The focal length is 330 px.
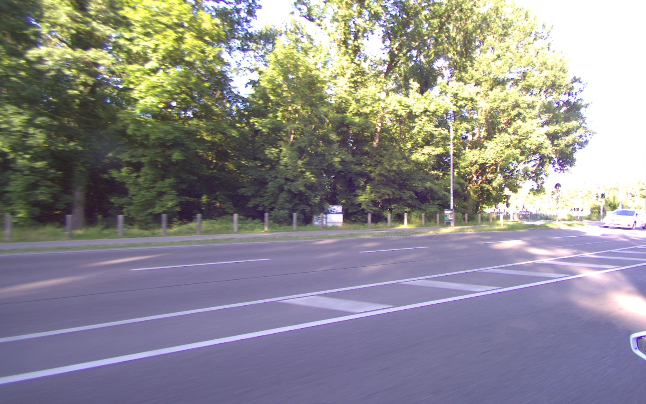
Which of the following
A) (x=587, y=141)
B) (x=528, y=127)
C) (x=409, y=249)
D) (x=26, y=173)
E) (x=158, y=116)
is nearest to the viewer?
(x=409, y=249)

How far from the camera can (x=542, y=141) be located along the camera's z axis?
22.9 m

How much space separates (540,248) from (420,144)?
18.5 m

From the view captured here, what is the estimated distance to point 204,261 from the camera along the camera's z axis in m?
7.26

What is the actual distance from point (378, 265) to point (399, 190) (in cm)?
1650

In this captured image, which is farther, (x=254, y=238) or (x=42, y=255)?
(x=254, y=238)

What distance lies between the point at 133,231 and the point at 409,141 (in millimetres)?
20278

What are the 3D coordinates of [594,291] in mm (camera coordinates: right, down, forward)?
(4716, 1471, 5809)

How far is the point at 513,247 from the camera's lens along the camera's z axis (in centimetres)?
1107

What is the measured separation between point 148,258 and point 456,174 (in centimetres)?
2489

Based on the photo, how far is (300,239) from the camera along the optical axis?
11.6 m

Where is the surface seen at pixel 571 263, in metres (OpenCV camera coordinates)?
(6.32, 1.44, 8.50)

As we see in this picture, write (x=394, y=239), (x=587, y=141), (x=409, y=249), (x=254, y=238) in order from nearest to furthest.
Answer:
(x=409, y=249) → (x=254, y=238) → (x=394, y=239) → (x=587, y=141)

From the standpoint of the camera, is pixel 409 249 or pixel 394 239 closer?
pixel 409 249

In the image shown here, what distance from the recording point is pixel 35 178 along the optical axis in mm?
14958

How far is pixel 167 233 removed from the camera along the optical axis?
13633 mm

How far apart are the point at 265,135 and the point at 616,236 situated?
59.5 feet

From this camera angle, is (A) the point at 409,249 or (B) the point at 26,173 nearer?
(A) the point at 409,249

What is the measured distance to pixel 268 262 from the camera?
25.1 ft

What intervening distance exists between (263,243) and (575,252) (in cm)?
987

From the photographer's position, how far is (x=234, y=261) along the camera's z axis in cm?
752

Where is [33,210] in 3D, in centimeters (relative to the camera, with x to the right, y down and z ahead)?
(-1257, 25, 1424)

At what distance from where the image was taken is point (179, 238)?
11447mm
